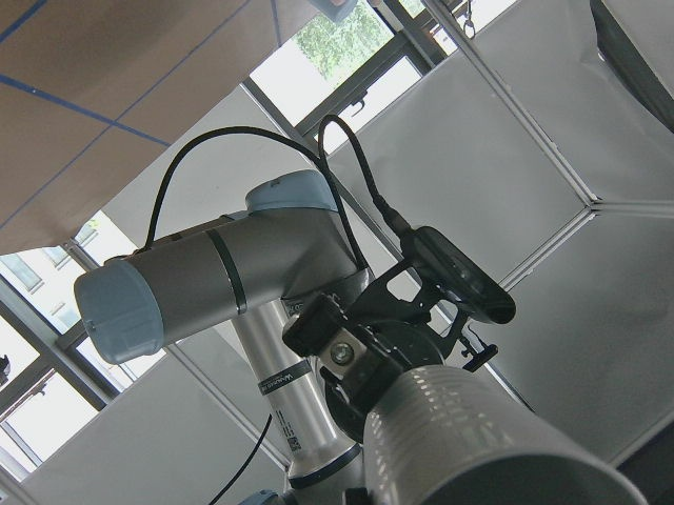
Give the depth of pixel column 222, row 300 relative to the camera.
About 38.9 cm

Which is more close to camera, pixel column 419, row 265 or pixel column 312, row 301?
Pixel column 312, row 301

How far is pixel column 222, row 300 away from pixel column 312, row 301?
About 18.8 cm

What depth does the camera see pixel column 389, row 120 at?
About 264.8 cm

